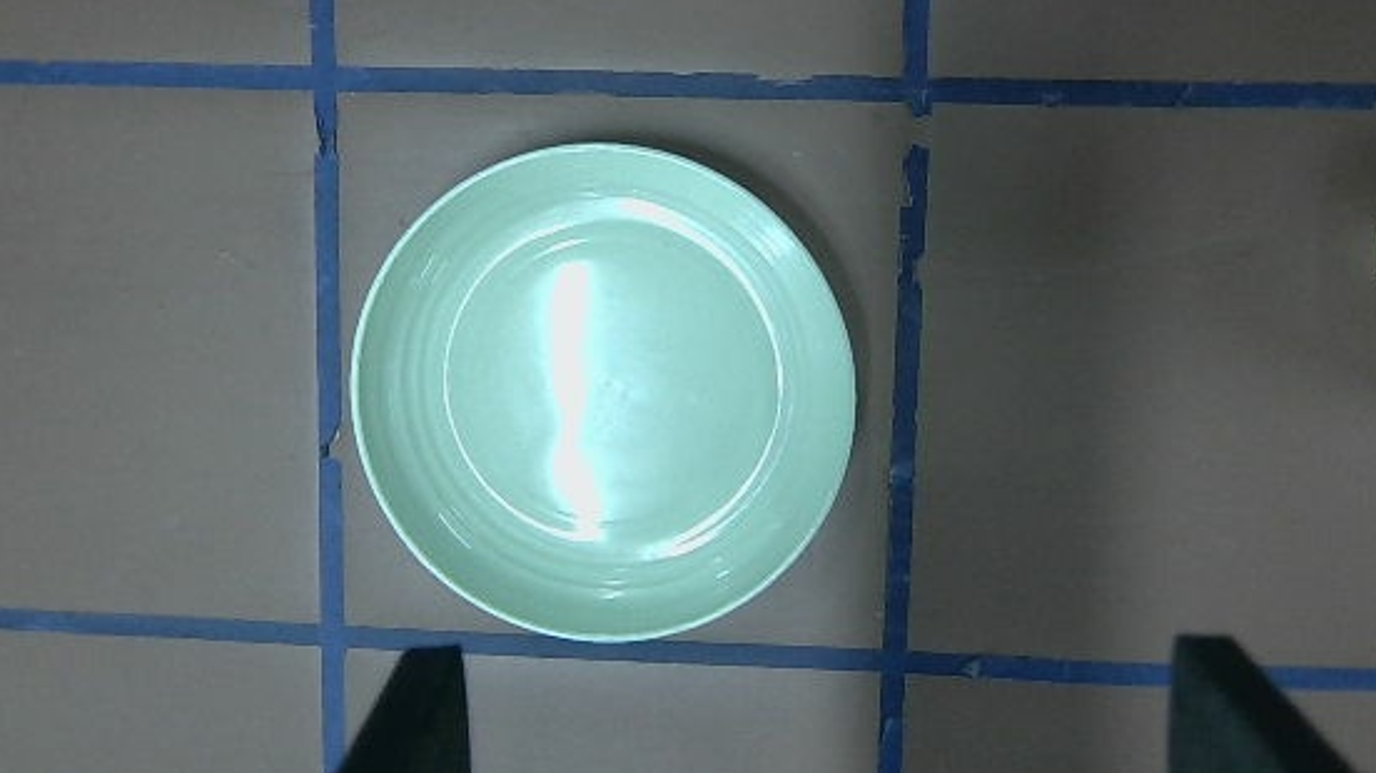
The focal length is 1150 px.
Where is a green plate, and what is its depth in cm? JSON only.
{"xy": [602, 392], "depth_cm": 47.7}
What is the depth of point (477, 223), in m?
0.459
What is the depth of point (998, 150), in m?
0.463
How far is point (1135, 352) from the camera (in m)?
0.471
